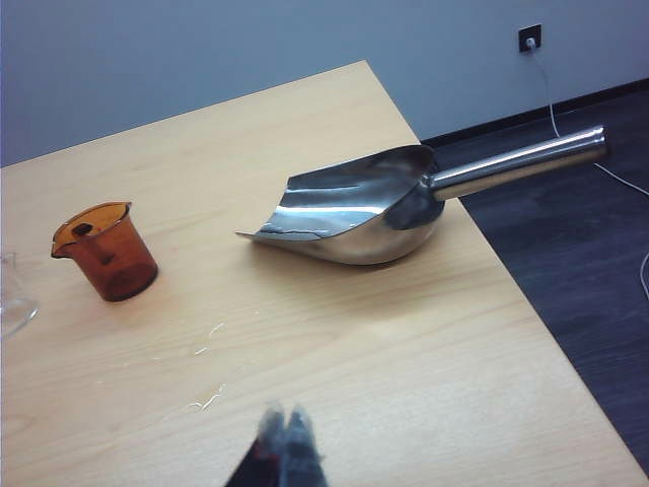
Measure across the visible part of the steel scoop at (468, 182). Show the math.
Real size ≈ 23.9 cm
Opposite edges: (258, 241), (605, 145)
Apparent size = √((605 - 258)² + (241 - 145)²) = 360 px
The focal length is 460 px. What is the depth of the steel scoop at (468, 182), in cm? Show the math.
Depth = focal length · real size / apparent size = 460 · 23.9 / 360 = 30.5 cm
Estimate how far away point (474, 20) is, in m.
1.75
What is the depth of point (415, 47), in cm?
177.9
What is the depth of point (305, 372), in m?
0.27
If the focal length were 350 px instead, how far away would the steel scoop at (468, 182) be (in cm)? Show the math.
Depth = focal length · real size / apparent size = 350 · 23.9 / 360 = 23.2 cm
